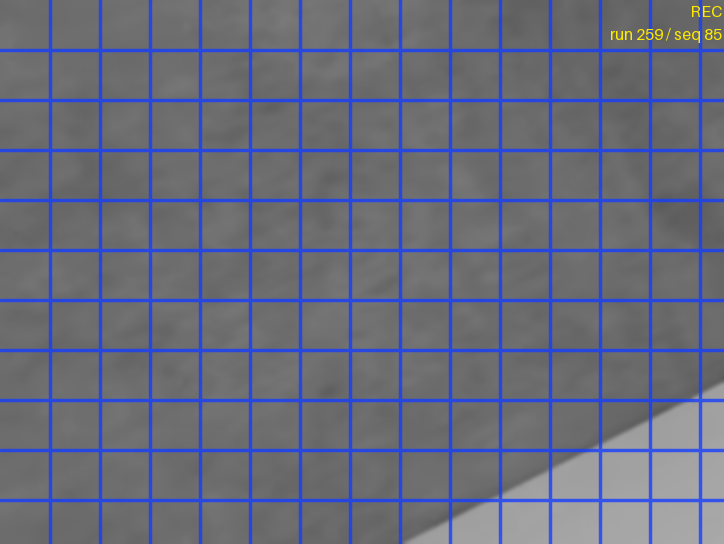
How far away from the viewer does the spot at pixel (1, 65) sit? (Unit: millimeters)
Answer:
587 millimeters
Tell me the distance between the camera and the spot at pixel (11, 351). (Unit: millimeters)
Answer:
603 millimeters
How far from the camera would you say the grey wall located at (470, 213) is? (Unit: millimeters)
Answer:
611 millimeters
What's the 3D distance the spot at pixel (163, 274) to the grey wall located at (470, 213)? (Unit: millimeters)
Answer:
176 millimeters
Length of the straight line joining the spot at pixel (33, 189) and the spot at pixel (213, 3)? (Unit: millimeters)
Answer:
140 millimeters
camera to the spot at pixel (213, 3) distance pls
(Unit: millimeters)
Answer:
590 millimeters
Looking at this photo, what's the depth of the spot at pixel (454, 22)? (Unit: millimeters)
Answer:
599 millimeters
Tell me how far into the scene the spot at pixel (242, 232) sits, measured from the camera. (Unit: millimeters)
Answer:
604 millimeters
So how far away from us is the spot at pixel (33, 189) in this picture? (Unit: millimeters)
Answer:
595 millimeters
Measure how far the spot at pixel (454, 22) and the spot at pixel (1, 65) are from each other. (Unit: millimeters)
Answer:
248 millimeters
